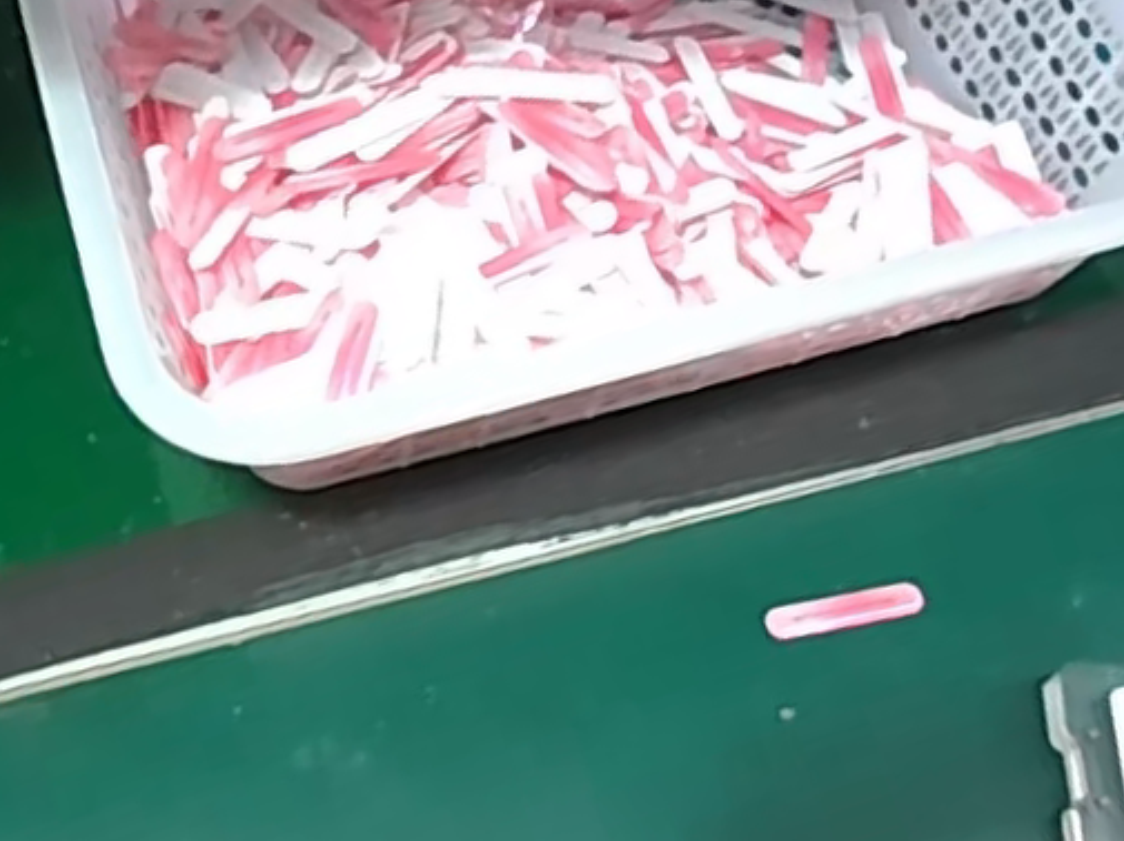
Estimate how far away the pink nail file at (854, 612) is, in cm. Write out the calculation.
Endpoints: (764, 628), (925, 597)
Actual size ≈ 5.1 cm
Size in pixels = √((925 − 764)² + (628 − 597)²) = 164 px
Focal length ≈ 1330 px
Distance = focal length × actual size / size in pixels = 1330 × 5.1 / 164 = 41.4 cm
